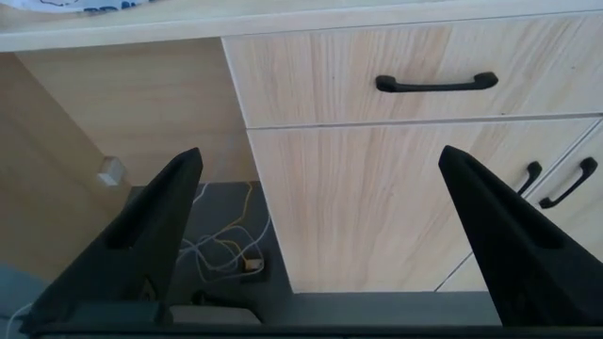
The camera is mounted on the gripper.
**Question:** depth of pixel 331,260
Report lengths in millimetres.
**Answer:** 733 millimetres

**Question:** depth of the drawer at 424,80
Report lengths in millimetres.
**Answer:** 341 millimetres

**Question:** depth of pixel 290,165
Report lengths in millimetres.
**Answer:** 454 millimetres

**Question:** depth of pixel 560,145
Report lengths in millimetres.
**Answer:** 413 millimetres

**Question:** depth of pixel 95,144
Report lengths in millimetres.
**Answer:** 1131 millimetres

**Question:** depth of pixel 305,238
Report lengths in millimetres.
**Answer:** 639 millimetres

